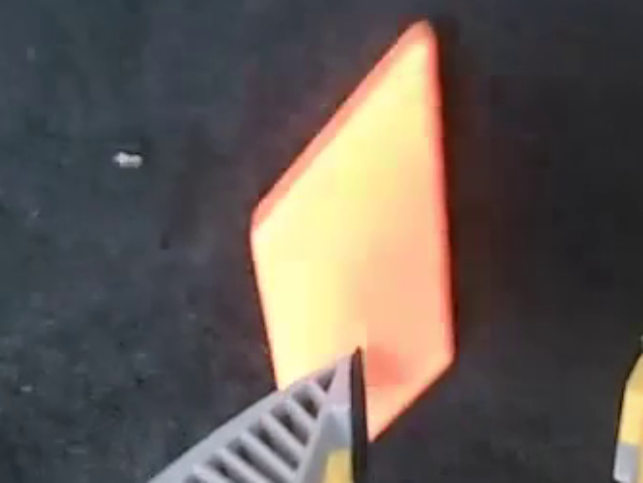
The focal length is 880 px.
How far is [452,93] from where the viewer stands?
4.30 inches

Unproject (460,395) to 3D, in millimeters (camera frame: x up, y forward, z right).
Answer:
(-22, 126, 20)

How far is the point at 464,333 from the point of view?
123 millimetres

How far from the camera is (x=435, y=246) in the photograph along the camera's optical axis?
0.117m

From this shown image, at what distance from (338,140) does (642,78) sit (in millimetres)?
38

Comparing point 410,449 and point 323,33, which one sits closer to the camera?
point 323,33

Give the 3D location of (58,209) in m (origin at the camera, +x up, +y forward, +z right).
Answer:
(0.004, 0.119, -0.034)

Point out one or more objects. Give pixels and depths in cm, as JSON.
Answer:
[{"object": "orange parallelogram", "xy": [360, 252], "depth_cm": 11.8}]

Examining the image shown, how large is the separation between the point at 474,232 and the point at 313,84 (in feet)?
0.097

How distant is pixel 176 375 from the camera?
0.422 ft

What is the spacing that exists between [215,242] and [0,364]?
0.123 feet

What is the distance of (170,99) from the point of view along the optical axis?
0.111 meters

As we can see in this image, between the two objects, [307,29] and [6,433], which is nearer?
[307,29]

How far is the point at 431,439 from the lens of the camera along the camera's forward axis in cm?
13.0

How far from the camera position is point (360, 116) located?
0.110m

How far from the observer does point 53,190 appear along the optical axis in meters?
0.117

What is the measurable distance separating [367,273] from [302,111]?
24 mm
